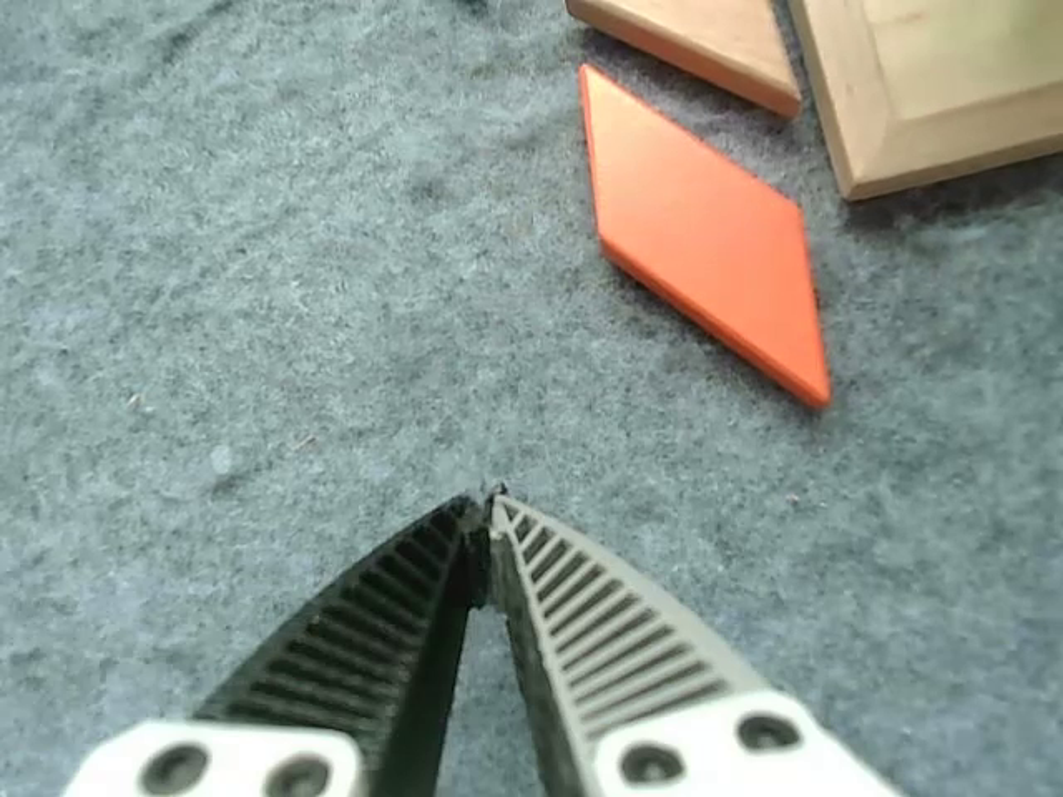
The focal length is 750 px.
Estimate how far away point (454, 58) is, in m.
0.152
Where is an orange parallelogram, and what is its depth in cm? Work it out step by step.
Position in the image: (706, 231)
Edge pixels: (659, 296), (749, 172)
Size in pixels = √((749 - 659)² + (296 - 172)²) = 153 px
Actual size ≈ 2.6 cm
Distance from the camera = focal length × actual size / size in pixels = 750 × 2.6 / 153 = 12.7 cm
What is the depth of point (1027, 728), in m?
0.122
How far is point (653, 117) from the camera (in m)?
0.135
